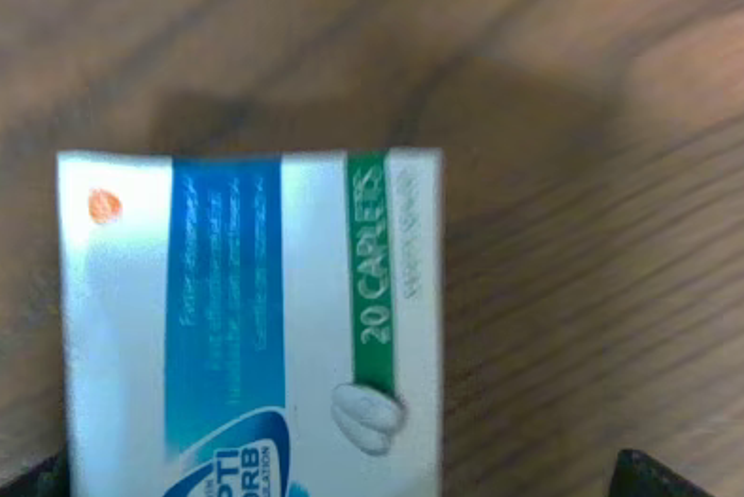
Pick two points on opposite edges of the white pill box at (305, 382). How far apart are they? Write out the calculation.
Real span ≈ 4.6 cm
Edges: (69, 384), (439, 382)
Span in pixels = √((439 − 69)² + (384 − 382)²) = 370 px
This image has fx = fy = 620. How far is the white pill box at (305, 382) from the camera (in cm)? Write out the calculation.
Distance from the camera = focal length × real span / span in pixels = 620 × 4.6 / 370 = 7.7 cm
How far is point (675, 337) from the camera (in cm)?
11.0
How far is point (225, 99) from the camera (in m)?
0.11
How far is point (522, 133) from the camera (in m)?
0.11
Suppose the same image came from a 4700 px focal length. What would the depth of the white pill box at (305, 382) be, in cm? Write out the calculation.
Distance from the camera = focal length × real span / span in pixels = 4700 × 4.6 / 370 = 58.4 cm
